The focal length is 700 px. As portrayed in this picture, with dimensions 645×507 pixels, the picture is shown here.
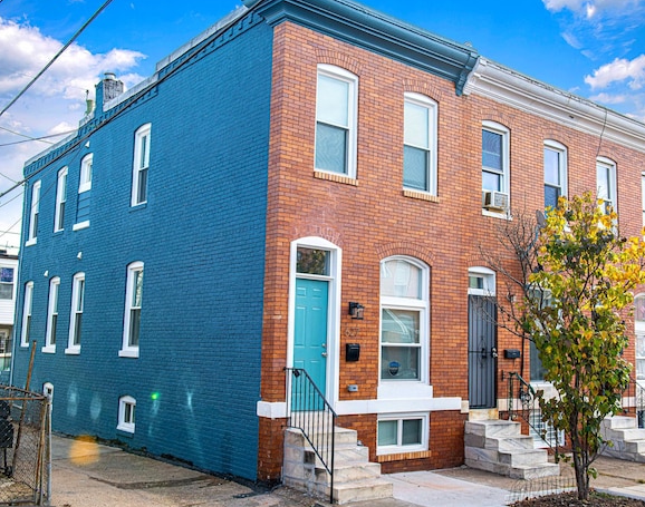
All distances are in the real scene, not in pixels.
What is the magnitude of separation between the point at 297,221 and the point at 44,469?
5019 mm

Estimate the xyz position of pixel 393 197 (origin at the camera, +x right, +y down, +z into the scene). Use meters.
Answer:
(1.25, -0.98, 12.36)

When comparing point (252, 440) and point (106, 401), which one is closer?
point (252, 440)

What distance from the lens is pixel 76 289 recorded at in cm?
1760

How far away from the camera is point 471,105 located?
1403 centimetres

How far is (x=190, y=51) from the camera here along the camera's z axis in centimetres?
1404

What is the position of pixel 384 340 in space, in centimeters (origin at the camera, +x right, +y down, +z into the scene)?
(107, 151, 1215)

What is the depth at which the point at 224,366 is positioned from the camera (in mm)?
11548

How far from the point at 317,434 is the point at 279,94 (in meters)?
5.30

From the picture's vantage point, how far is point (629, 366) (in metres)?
9.77

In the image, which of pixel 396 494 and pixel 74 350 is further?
pixel 74 350

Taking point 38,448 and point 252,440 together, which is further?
point 252,440

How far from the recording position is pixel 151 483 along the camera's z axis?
424 inches

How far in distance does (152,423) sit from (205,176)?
15.9 ft

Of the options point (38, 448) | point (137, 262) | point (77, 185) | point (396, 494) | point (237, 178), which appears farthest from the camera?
point (77, 185)

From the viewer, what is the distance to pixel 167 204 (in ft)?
45.9

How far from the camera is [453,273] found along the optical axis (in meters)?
13.1

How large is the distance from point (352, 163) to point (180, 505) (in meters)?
6.07

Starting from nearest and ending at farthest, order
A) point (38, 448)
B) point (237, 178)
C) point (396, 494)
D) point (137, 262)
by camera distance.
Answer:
1. point (38, 448)
2. point (396, 494)
3. point (237, 178)
4. point (137, 262)

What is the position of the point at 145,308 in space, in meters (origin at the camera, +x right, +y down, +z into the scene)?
(-3.59, 1.11, 14.20)

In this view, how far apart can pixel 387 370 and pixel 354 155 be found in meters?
3.75

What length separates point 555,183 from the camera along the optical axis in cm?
1581

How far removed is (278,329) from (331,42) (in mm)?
4951
